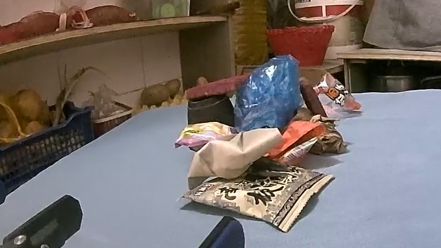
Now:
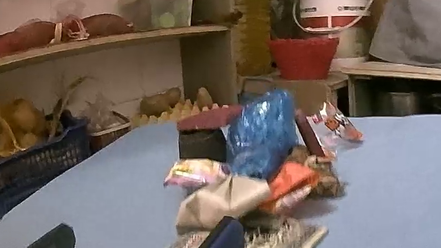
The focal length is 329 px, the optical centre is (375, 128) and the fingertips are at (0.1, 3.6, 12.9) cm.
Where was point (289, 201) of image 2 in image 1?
[297, 151]
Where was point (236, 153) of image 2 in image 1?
[244, 115]
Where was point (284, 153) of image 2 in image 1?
[290, 114]
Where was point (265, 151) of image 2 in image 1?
[272, 112]
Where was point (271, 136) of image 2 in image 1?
[278, 98]
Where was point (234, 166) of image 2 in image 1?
[242, 127]
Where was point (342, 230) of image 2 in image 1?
[347, 177]
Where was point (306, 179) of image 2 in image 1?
[313, 131]
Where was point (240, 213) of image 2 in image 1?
[252, 157]
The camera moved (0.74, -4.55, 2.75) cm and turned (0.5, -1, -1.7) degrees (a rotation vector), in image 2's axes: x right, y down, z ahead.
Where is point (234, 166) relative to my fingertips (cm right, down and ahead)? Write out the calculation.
Match in image 1: (242, 127)
Lens distortion: too large to triangulate
Estimated depth ≈ 34.2 cm
Right of the camera ≈ -15.7 cm
Down from the camera ≈ 4.3 cm
From the fingertips = (right, down, depth) − fingertips = (-15.7, 4.3, 34.2) − (0.1, 3.6, 12.9) = (-15.8, 0.7, 21.3) cm
Is that point where the fingertips would close? no
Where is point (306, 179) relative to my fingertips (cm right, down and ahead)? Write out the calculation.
Match in image 1: (313, 131)
Lens distortion: small
Corrected for the turn = (313, 131) rotated by (-0.5, 1, 1.7) degrees = (319, 132)
Disparity in y = 132 − 179 = -47 px
Pixels from centre = 132 − 128 = 4 px
Depth = (focal length × move down − pixels from centre × move ahead) ÷ disparity = (329 × (-4.55) − 4 × 2.75) ÷ (-47) = (-1496.95 − 11) ÷ (-47) = -1507.95 ÷ (-47) = 32.1 cm
Right of the camera = (x − centre x) × depth ÷ focal length = (306 − 375) × 32.1 ÷ 329 = -6.7 cm
Down from the camera = (y − centre y) × depth ÷ focal length = (179 − 128) × 32.1 ÷ 329 = 5.0 cm
From the fingertips = (right, down, depth) − fingertips = (-6.7, 5.0, 32.1) − (0.1, 3.6, 12.9) = (-6.8, 1.4, 19.2) cm
Is that point where the fingertips would close? no
